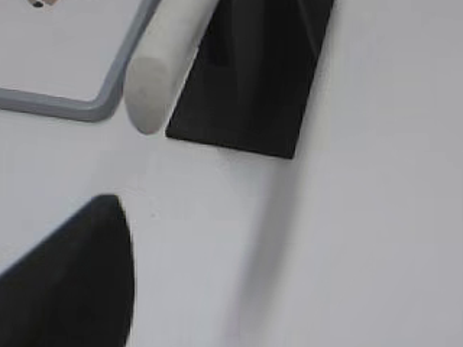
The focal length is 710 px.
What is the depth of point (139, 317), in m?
0.357
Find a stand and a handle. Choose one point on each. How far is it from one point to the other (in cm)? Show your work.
Stand: pixel (259, 54), depth ≈ 42.3 cm
Handle: pixel (190, 25), depth ≈ 28.5 cm
Difference across the image ≈ 1.5 cm
Depth difference = 42.3 − 28.5 = 13.8 cm
Distance = √(difference across the image² + depth difference²) = √(1.5² + 13.8²) = 13.9 cm
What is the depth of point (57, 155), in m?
0.414
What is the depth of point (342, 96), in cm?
45.2
